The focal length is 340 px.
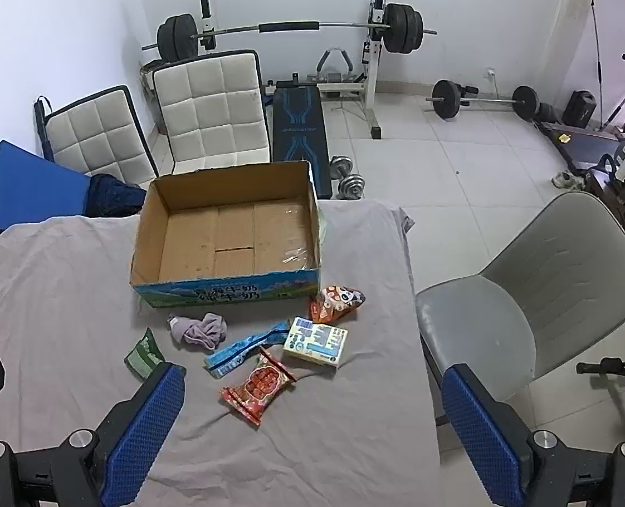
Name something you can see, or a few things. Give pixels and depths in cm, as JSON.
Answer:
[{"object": "orange packet", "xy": [335, 303], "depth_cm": 60.7}, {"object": "blue packet", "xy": [248, 345], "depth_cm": 56.5}, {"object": "red packet", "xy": [259, 387], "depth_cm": 52.3}, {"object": "green packet", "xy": [142, 354], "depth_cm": 53.6}, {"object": "grey chair", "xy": [537, 284], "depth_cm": 93.5}, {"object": "yellow-blue carton", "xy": [316, 340], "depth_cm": 56.4}]

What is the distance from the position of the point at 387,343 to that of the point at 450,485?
3.503 ft

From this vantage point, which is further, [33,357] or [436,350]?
[436,350]

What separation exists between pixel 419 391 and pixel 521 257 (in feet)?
2.421

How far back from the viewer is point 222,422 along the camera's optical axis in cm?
49.6

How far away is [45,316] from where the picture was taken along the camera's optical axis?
58.4 cm

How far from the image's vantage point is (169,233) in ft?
2.274

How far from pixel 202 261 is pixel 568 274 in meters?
0.997

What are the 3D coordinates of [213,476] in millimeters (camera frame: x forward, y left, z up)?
(439, 155, -346)

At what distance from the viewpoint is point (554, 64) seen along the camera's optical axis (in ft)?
7.498

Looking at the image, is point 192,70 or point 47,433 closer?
point 47,433

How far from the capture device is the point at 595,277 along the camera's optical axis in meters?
0.717

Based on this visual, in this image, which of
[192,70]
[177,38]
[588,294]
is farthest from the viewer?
[177,38]

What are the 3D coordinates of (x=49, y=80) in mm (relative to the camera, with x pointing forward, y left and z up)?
(1094, 1218, 829)

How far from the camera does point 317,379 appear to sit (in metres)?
0.547

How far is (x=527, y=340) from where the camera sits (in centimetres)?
90.9

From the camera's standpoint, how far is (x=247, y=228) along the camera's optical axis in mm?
702

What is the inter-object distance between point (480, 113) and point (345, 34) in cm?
149.0
